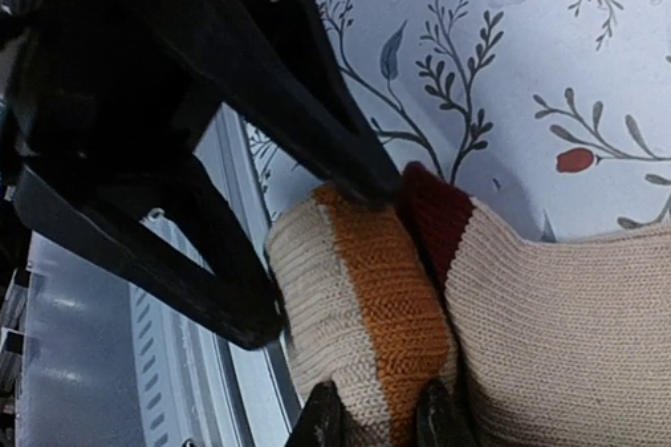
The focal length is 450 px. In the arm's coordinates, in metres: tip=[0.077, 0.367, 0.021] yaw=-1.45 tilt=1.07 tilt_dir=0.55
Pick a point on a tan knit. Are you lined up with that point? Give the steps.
Tan knit: at (367, 320)
Where the gripper would land if it went straight down: (433, 395)
Error right in the image ≈ 0.007 m, ignoring height (the point only appears left of the landing spot because of the viewpoint)
Error up in the image ≈ 0.016 m
Image right, in the arm's axes = (cos(yaw), sin(yaw)) = (cos(-1.45), sin(-1.45)) = (0.121, -0.993)
Image up, in the arm's axes = (-sin(yaw), cos(yaw)) = (0.993, 0.121)
Move = error right × image right + error up × image up = 0.007 × (0.121, -0.993) + 0.016 × (0.993, 0.121) = (0.017, -0.005) m
New position = tip + move = (0.077, 0.367) + (0.017, -0.005) = (0.094, 0.362) m
Distance to move = √(0.017² + (-0.005)²) = 0.018 m
Lined up (within 0.02 m)? 0.018 < 0.02, so yes
